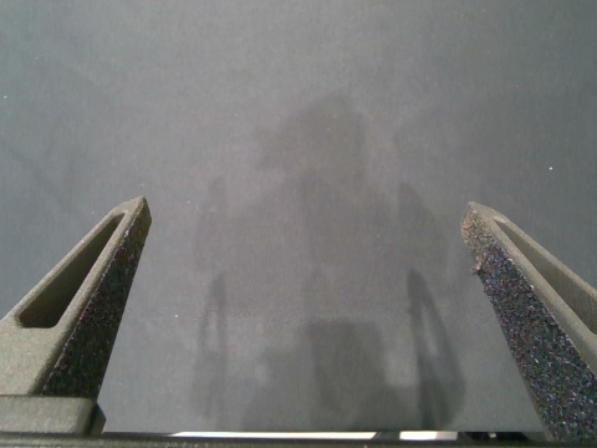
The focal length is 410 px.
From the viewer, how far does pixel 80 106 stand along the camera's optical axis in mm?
250

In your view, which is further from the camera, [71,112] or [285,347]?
[71,112]

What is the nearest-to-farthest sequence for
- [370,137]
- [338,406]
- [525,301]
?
[525,301] → [338,406] → [370,137]

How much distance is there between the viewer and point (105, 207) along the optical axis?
234mm

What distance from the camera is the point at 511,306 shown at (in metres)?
0.10

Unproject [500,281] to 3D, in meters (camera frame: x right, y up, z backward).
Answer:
(0.052, -0.015, -0.107)

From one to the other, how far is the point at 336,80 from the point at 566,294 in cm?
18.3

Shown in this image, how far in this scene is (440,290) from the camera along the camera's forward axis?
212 mm

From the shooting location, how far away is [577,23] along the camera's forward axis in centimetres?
23.8

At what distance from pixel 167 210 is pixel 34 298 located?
15.6 cm

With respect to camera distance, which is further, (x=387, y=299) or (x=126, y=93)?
(x=126, y=93)

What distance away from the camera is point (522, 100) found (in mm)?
231

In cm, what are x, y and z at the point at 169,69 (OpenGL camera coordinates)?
(-8.2, 9.9, -25.1)

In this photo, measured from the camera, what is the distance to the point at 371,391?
203 mm

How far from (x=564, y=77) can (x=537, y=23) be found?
3.7 cm

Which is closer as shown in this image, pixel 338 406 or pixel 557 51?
pixel 338 406

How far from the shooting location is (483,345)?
205 millimetres

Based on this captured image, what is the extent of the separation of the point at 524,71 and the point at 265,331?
204 mm

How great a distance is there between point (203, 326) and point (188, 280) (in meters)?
0.03

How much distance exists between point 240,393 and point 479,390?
118mm

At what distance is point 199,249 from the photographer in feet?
0.74

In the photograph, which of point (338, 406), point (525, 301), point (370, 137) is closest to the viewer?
point (525, 301)

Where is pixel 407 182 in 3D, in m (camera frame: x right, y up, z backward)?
(0.059, 0.023, -0.225)
